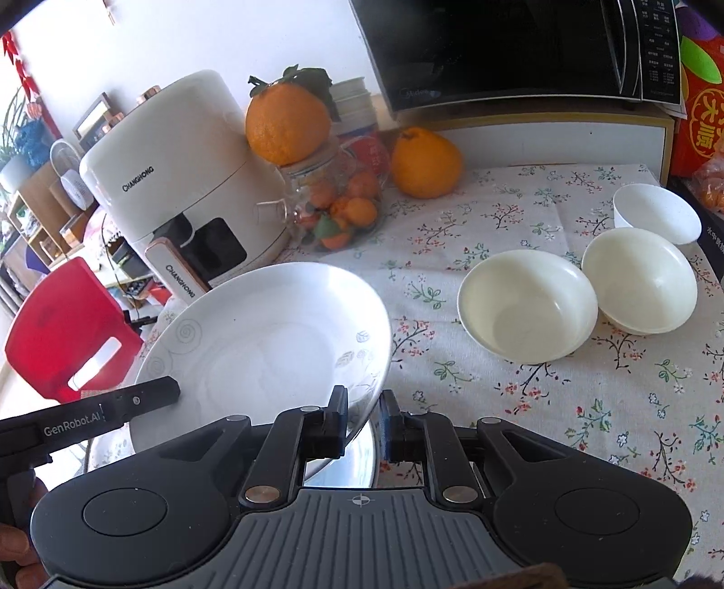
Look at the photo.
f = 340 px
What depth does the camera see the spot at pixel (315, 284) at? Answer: 19.6 cm.
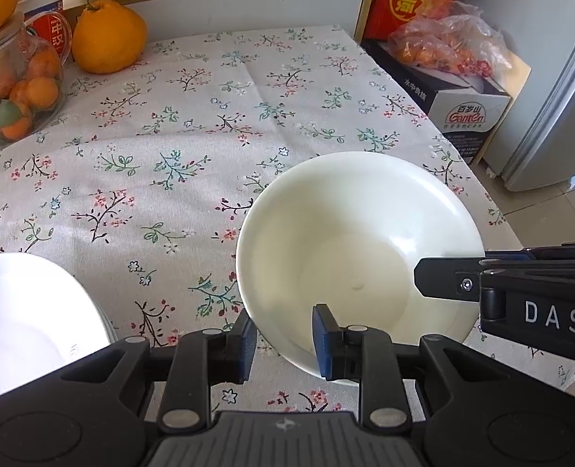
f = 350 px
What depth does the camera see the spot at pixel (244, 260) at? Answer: 14.6 cm.
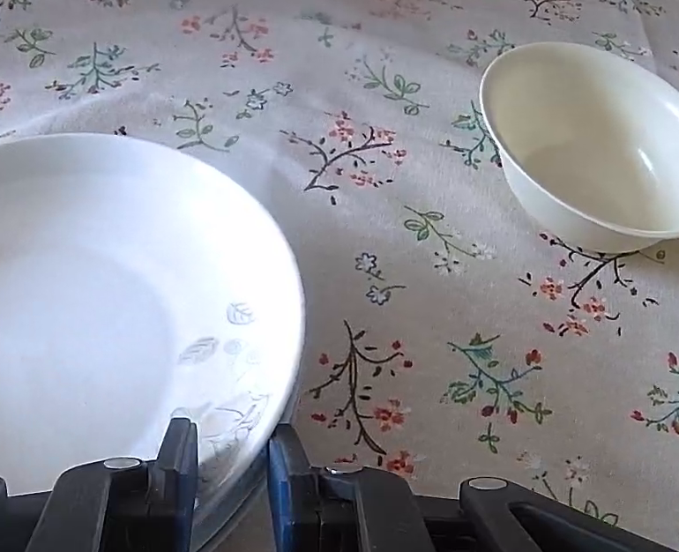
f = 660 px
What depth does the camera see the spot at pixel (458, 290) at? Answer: 24.8 cm.
